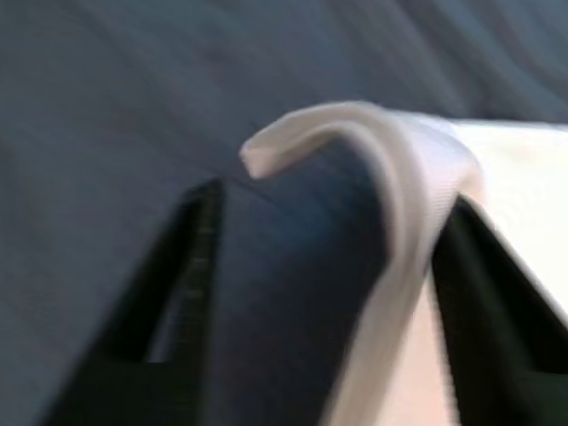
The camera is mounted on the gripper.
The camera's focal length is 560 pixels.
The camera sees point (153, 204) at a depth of 17.6 centimeters.
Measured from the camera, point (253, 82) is 19.0 centimeters away.
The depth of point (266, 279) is 19.5 centimeters.
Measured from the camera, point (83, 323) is 16.5 centimeters away.
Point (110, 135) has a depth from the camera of 17.2 centimeters.
